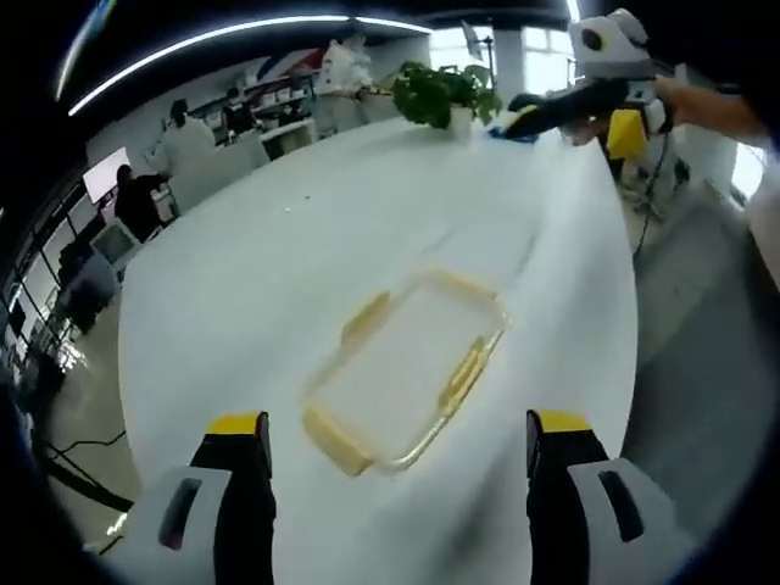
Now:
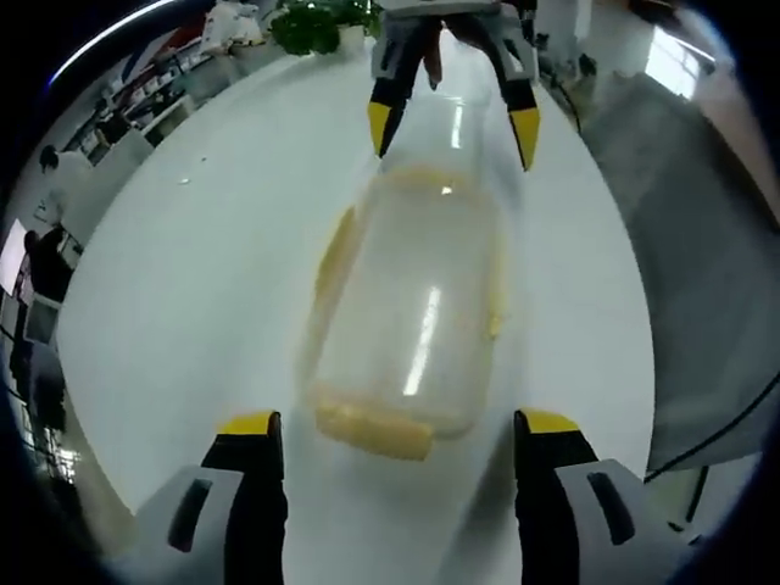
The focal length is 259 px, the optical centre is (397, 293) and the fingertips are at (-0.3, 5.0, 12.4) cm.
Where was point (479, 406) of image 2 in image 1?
[413, 455]
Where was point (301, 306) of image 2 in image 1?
[326, 346]
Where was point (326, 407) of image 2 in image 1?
[310, 411]
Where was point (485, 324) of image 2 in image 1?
[445, 399]
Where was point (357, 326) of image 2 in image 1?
[357, 373]
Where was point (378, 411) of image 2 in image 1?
[342, 429]
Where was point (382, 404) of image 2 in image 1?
[348, 425]
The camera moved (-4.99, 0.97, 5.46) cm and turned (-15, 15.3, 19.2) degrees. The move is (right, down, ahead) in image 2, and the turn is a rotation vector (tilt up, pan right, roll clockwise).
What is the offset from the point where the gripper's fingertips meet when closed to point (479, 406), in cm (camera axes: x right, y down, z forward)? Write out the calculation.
Match in image 1: (413, 455)
Lens distortion: significant, but it mostly cancels in the depth
With the camera's turn undone = (413, 455) rotated by (15, -15.3, -19.2) degrees = (383, 371)
Parallax in x = 383 - 479 = -96 px
Pixels from centre = 383 - 397 = -14 px
Depth = (focal length · move right - pixels from centre · move ahead) / parallax = (259 · (-4.99) - (-14) · 5.46) / (-96) = (-1292.41 - (-76.44)) / (-96) = -1215.97 / (-96) = 12.7 cm
Right of the camera ≈ 4.4 cm
Down from the camera ≈ 6.1 cm
From the fingertips = (right, down, depth) - fingertips = (4.4, 6.1, 12.7) - (-0.3, 5.0, 12.4) = (4.7, 1.1, 0.3) cm
Between the fingers? maybe
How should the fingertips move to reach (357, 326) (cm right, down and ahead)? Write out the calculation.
Match in image 1: (357, 373)
Lens distortion: small
With the camera's turn undone = (357, 373) rotated by (15, -15.3, -19.2) degrees = (305, 327)
Parallax in x = 305 - 357 = -52 px
Pixels from centre = 305 - 397 = -92 px
Depth = (focal length · move right - pixels from centre · move ahead) / parallax = (259 · (-4.99) - (-92) · 5.46) / (-52) = (-1292.41 - (-502.32)) / (-52) = -790.09 / (-52) = 15.2 cm
Right of the camera = (x - centre x) · depth / focal length = (357 - 397) · 15.2 / 259 = -2.3 cm
Down from the camera = (y - centre y) · depth / focal length = (326 - 293) · 15.2 / 259 = 1.9 cm
From the fingertips = (right, down, depth) - fingertips = (-2.3, 1.9, 15.2) - (-0.3, 5.0, 12.4) = (-2.0, -3.1, 2.8) cm
Between the fingers? no
